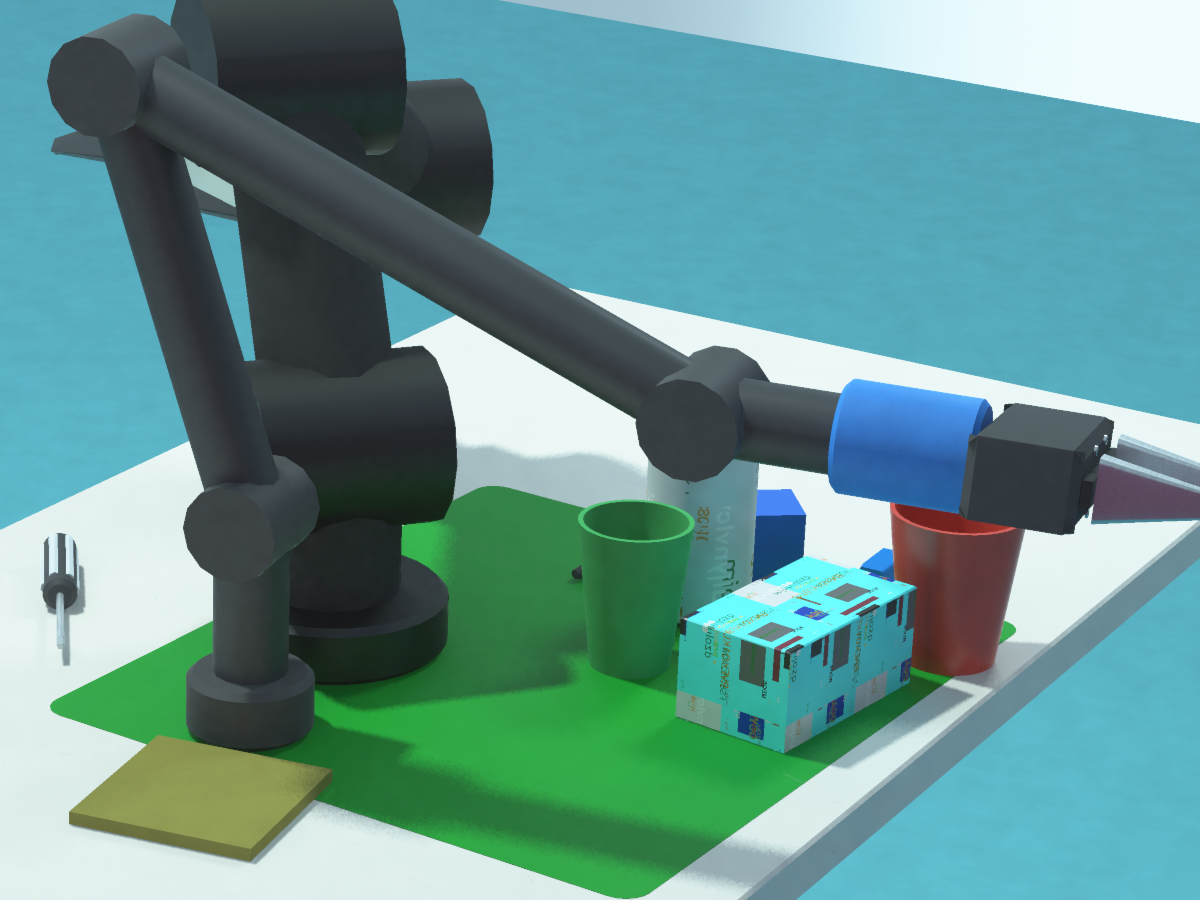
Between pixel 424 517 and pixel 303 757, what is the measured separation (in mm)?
178

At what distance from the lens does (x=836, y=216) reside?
5.948 meters

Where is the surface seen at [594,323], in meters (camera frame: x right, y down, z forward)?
(-0.003, -0.064, 1.805)

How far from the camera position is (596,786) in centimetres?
193.3

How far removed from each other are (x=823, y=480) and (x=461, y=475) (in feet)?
0.790

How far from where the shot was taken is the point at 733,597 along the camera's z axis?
79.93 inches

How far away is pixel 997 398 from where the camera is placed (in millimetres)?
2558

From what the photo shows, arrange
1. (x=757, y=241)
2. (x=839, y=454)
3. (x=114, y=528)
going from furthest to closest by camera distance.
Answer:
(x=757, y=241)
(x=114, y=528)
(x=839, y=454)

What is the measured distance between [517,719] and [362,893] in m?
0.228

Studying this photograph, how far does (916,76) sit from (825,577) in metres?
4.881

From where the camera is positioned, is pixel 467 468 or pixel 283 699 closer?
pixel 283 699

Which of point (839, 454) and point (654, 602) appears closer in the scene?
point (839, 454)

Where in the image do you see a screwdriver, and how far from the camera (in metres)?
(59,577), 2.120 metres

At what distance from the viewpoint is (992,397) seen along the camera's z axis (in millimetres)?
2560

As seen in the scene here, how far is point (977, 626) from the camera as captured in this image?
207.9 centimetres

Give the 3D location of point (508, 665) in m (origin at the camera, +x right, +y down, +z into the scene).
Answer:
(-0.053, 0.125, 2.079)

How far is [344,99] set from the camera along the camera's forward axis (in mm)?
2043

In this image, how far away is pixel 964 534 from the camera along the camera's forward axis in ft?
6.724
